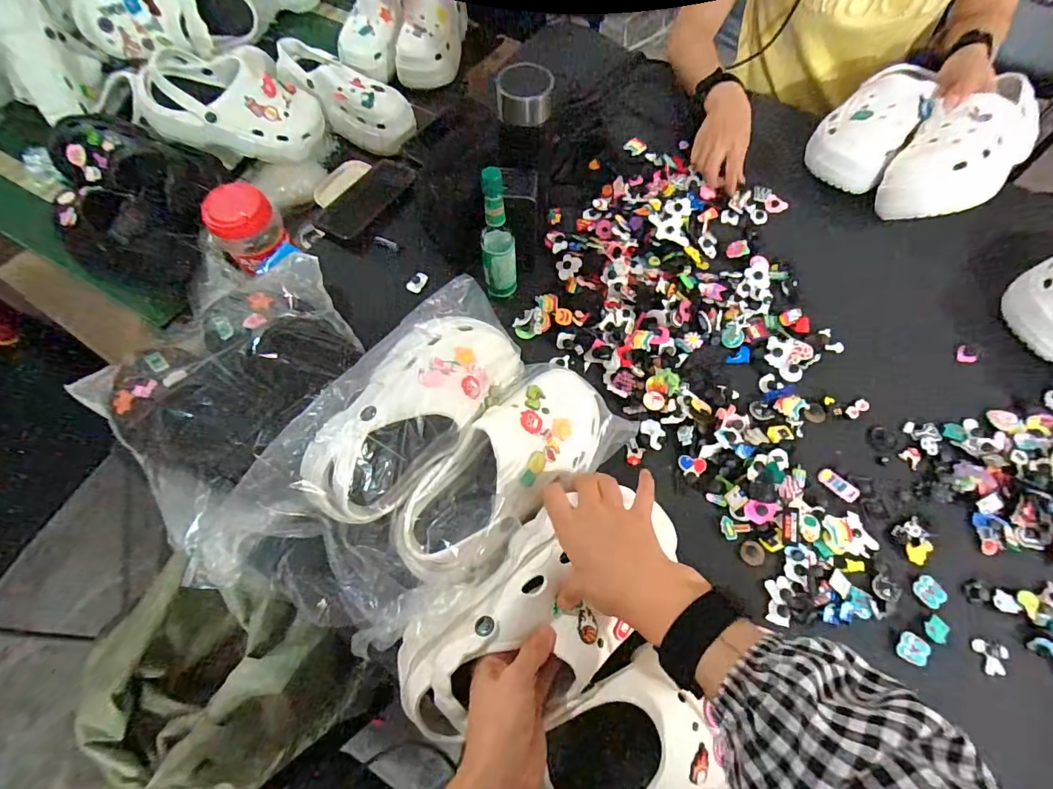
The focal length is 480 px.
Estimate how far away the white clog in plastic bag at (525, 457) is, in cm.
45.7
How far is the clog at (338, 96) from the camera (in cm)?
84.9
